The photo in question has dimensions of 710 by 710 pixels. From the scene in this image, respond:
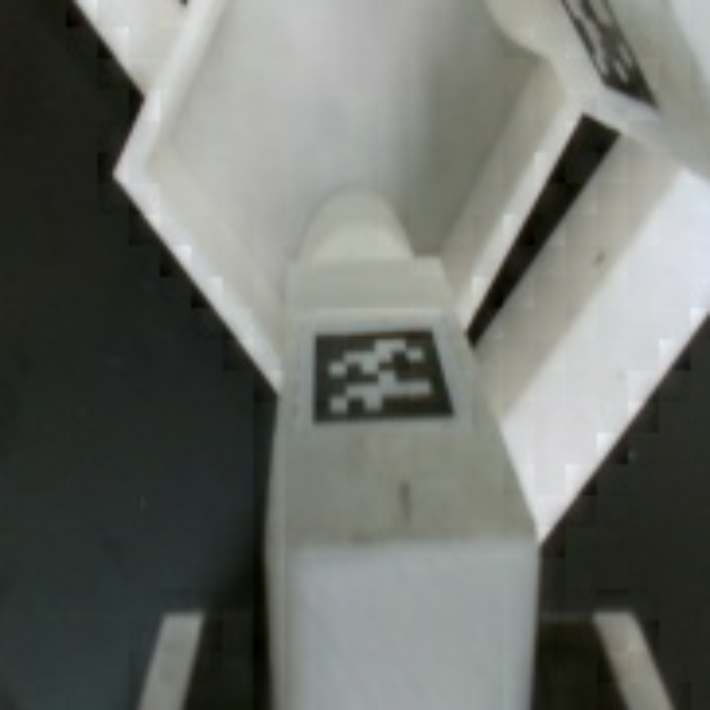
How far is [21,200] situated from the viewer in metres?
0.158

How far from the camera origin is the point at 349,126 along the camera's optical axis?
158mm

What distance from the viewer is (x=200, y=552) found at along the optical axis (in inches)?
6.99

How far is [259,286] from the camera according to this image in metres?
0.158

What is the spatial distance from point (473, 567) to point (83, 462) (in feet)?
0.440

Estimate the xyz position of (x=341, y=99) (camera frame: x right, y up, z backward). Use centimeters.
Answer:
(-0.3, 3.7, -15.6)

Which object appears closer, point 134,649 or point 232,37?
point 232,37

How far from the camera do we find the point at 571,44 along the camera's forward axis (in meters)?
0.118

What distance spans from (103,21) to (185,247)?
0.109 ft

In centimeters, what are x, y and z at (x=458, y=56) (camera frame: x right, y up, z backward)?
(2.6, 4.3, -15.6)

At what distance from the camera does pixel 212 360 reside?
0.168m

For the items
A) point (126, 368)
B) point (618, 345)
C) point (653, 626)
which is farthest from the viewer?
point (653, 626)

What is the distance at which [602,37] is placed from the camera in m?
0.100

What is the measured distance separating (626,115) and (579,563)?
0.096 metres

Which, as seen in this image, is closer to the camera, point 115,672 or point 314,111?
point 314,111

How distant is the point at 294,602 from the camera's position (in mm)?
69

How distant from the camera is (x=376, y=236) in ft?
0.514

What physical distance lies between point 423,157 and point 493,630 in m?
0.100

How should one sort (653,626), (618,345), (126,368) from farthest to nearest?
(653,626), (126,368), (618,345)

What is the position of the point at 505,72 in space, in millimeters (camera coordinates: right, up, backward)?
(38, 41, -157)

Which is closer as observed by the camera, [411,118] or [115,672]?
[411,118]

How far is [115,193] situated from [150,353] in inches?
1.00

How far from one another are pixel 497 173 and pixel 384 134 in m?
0.029
